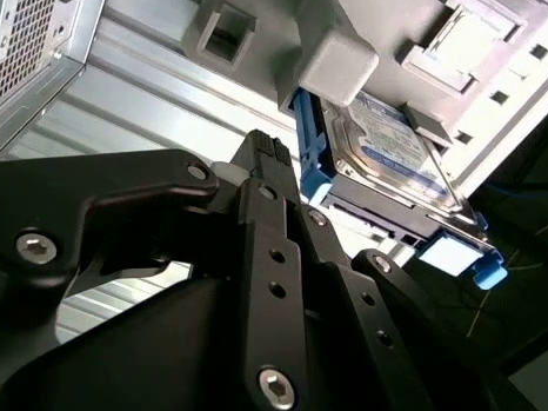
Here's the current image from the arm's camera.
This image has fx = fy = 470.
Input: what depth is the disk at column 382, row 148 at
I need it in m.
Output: around 0.277 m
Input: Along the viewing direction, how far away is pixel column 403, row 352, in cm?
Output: around 8.8 cm
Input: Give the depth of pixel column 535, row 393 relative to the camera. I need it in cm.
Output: around 178.8 cm
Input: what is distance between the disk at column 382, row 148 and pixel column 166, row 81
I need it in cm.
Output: around 18.0 cm
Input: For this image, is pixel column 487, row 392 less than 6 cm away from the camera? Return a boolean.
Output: false
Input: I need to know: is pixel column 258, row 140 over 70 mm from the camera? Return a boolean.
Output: true
